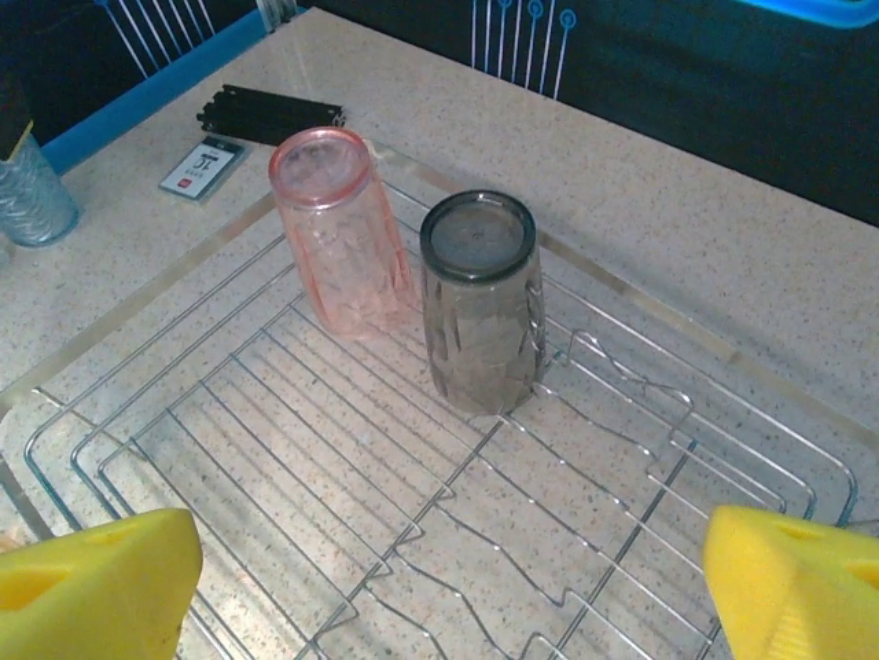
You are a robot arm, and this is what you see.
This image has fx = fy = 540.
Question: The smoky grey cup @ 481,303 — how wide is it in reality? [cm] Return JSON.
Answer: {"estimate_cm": 6.8}

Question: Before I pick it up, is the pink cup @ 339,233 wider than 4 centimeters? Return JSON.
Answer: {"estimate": true}

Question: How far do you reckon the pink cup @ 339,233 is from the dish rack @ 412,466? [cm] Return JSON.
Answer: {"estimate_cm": 17.2}

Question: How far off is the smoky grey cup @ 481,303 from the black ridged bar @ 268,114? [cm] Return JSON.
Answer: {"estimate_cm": 42.3}

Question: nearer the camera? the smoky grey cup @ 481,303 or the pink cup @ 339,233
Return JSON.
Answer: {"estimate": "smoky grey cup"}

